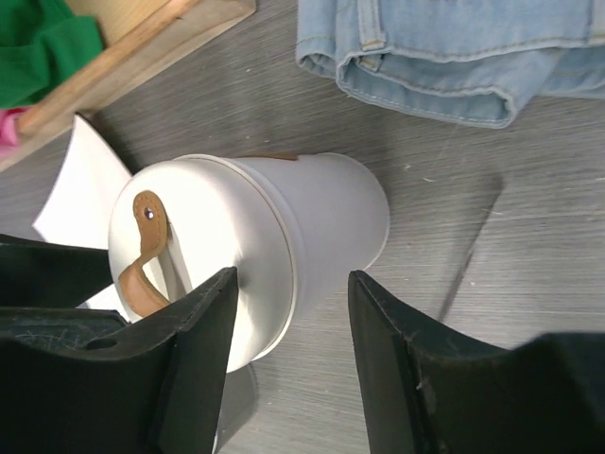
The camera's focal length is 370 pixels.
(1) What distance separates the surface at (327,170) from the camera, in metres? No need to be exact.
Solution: 0.23 metres
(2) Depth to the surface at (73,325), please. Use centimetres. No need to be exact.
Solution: 16 centimetres
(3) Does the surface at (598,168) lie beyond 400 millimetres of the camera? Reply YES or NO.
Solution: NO
